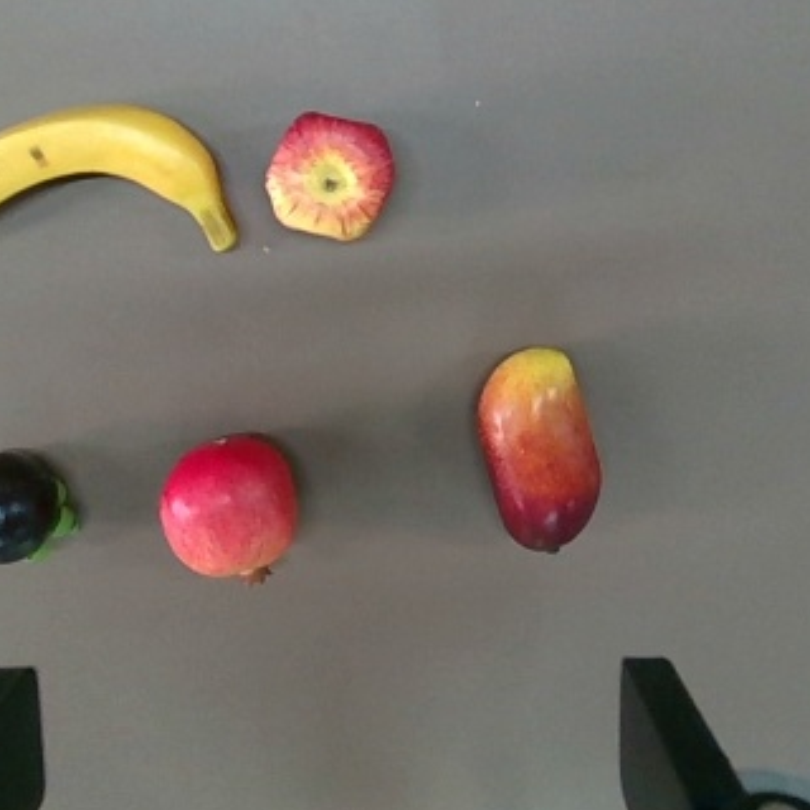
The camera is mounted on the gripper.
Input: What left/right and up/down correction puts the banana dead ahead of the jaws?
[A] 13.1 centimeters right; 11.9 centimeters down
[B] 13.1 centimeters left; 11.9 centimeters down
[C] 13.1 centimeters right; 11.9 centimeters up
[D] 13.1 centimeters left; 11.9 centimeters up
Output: D
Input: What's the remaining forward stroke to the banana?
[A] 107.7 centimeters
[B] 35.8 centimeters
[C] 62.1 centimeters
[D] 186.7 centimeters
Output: B
